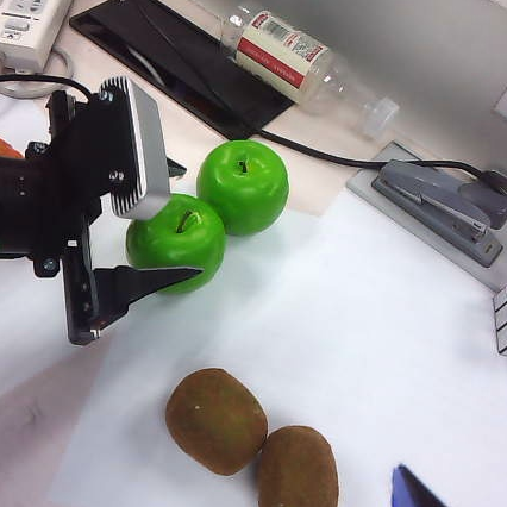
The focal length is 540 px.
camera frame (x forward, y left, z up): where is the kiwis relative to the fingertip point, in inches?

[10.2, 0.0, -2.6]

